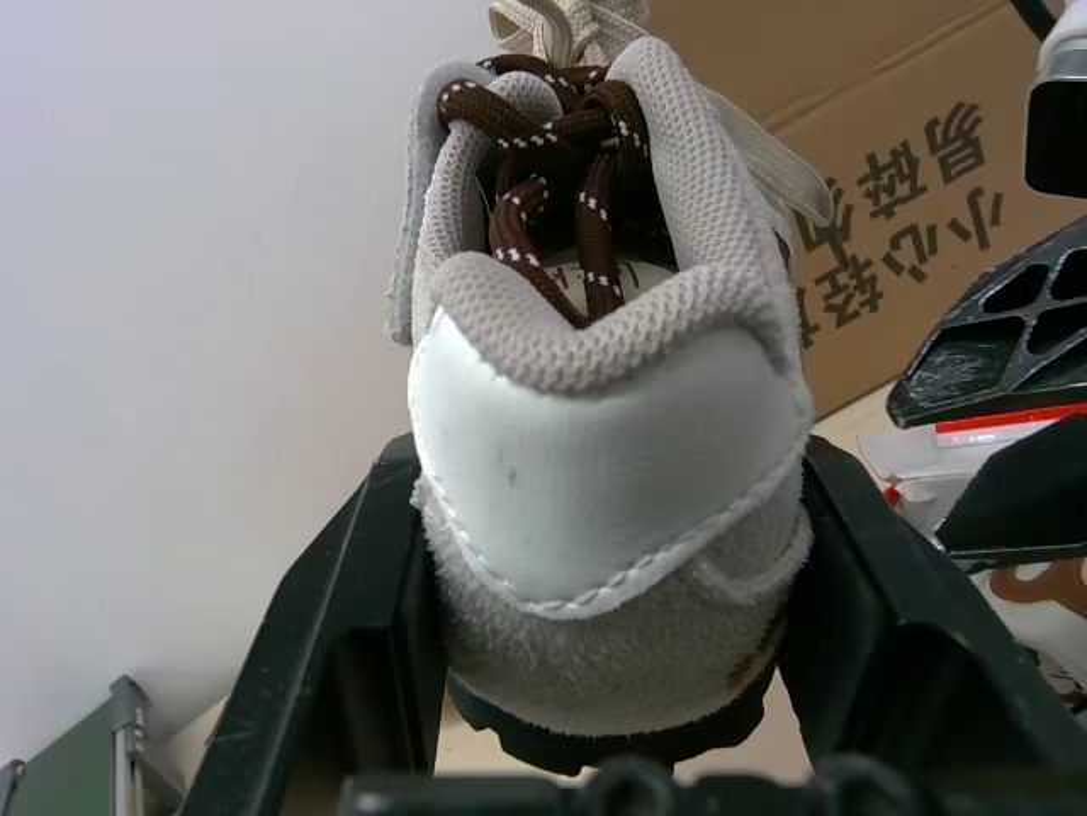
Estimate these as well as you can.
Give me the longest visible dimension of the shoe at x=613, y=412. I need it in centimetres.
Maybe 8.5 centimeters.
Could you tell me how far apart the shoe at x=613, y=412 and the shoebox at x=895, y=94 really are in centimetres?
My estimate is 51.0 centimeters.
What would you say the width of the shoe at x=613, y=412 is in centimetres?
Roughly 3.8 centimeters.
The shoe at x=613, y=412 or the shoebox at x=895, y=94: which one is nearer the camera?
The shoe, by the look of it.
